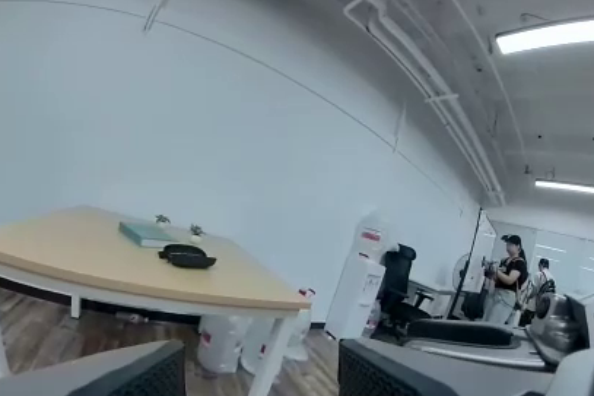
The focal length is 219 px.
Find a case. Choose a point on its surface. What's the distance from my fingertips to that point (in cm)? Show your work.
Where the fingertips would meet: at (280, 332), depth ≈ 11.0 cm
Case: at (186, 256), depth ≈ 65.7 cm
Ahead = object depth - fingertip depth = 65.7 - 11.0 = 54.7 cm
Right of the fingertips ≈ -25.3 cm
Down from the fingertips ≈ 2.6 cm
Distance = √(ahead² + right² + down²) = √(54.7² + (-25.3)² + 2.6²) = 60.3 cm
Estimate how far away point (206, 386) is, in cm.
107.3
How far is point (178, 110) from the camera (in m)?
1.335
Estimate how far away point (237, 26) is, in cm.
135.9
